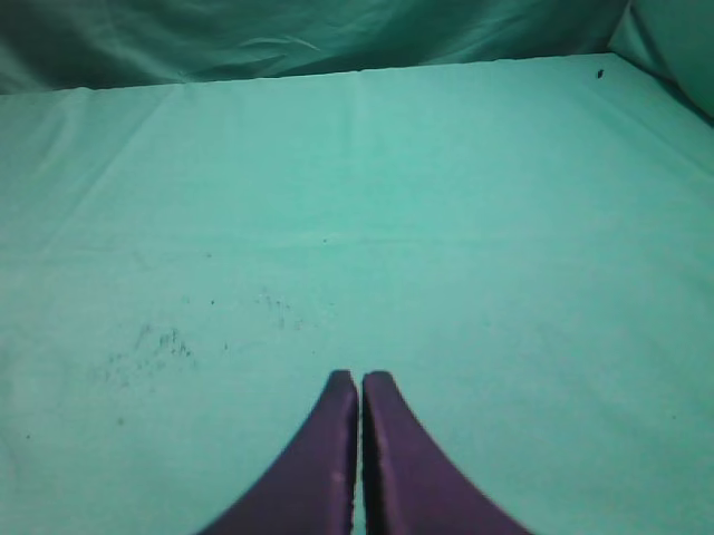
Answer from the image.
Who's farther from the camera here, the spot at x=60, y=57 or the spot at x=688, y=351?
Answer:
My answer is the spot at x=60, y=57.
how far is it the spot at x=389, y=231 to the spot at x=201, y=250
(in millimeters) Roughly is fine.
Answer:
roughly 140 millimetres
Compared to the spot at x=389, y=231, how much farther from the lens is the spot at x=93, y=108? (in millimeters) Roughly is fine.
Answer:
by 245 millimetres
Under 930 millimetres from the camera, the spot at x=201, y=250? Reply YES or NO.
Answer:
YES
